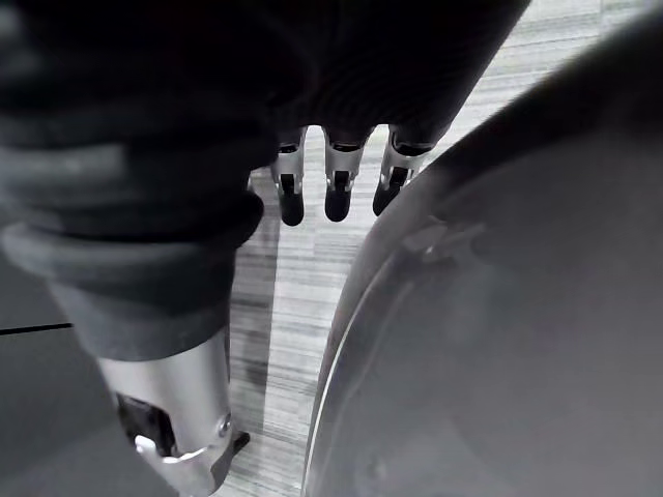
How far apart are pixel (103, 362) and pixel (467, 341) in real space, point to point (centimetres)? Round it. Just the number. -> 9
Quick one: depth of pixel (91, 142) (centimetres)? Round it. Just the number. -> 3
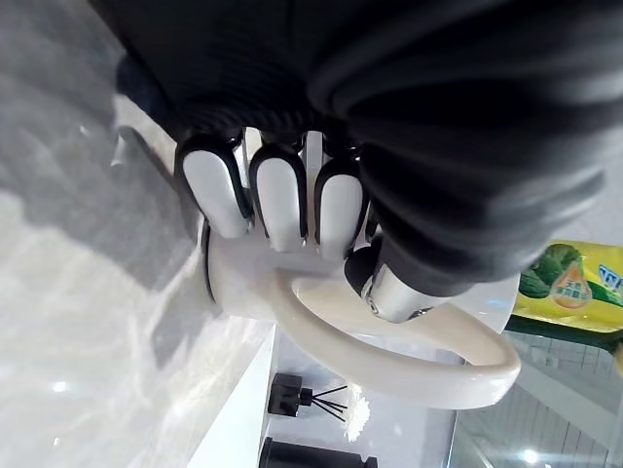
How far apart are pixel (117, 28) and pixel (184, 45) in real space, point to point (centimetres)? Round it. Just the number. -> 2
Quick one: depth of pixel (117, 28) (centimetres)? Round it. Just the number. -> 7
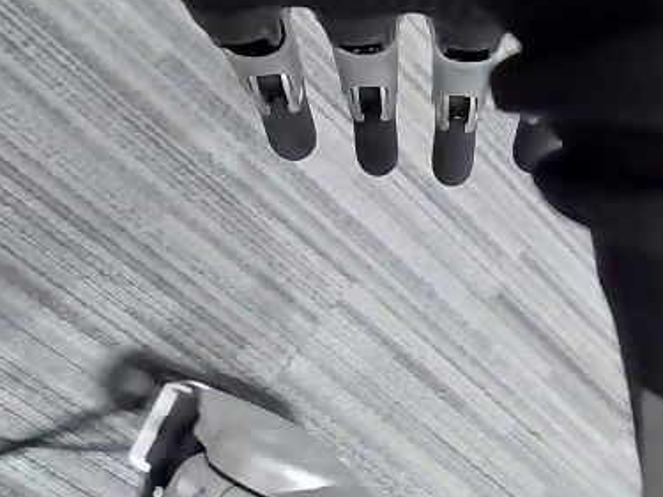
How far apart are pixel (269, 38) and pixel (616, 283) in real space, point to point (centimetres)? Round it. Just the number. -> 9
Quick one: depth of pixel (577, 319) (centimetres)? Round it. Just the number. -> 75
